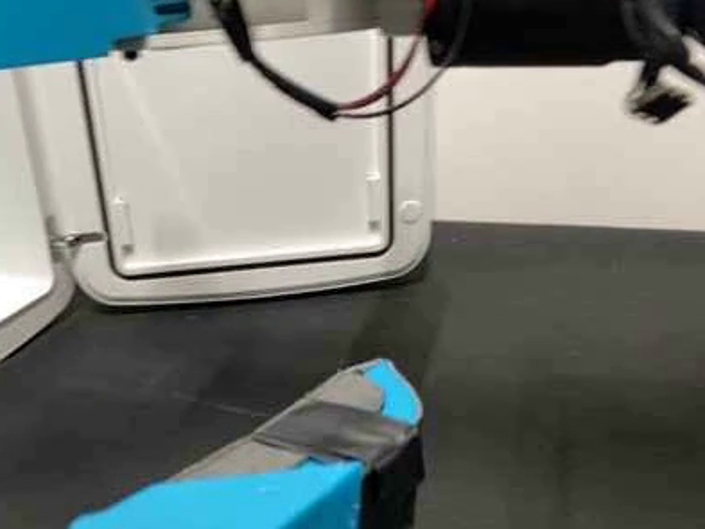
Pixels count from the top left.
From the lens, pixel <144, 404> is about forty-six centimetres away.
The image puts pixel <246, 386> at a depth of forty-eight centimetres.
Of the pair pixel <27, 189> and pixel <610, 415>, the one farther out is pixel <27, 189>.
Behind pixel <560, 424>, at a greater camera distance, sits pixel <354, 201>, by seventeen centimetres.
